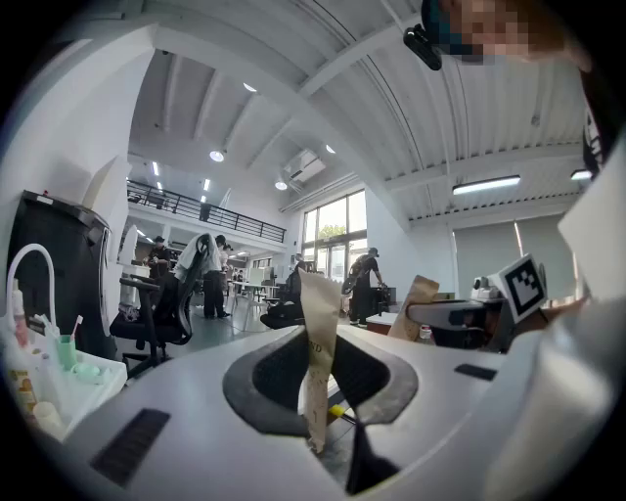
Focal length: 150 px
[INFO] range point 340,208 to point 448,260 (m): 3.92
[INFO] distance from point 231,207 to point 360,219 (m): 5.09
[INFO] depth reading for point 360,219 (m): 4.88
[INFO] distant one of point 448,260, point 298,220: point 298,220
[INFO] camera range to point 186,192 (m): 4.57
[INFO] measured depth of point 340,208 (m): 5.47
